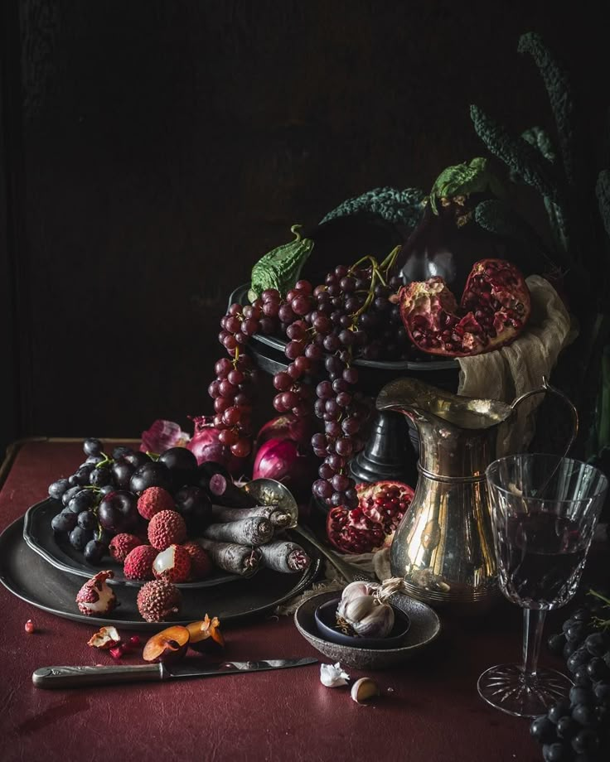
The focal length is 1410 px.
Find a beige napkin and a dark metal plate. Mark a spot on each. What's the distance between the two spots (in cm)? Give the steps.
Beige napkin: at (520, 363), depth: about 129.6 cm
Dark metal plate: at (76, 559), depth: about 131.2 cm
Offset in the image plane: about 44.8 cm
Depth offset = 131.2 - 129.6 = 1.6 cm
Distance = sqrt(offset in the image plane^2 + depth offset^2) = sqrt(44.8^2 + 1.6^2) = 44.8 cm
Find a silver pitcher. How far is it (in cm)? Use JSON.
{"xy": [451, 492], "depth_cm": 123.6}
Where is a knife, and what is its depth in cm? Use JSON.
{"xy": [148, 672], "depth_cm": 115.6}
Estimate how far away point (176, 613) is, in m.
1.227
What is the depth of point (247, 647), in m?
1.211
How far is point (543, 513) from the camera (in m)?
1.116
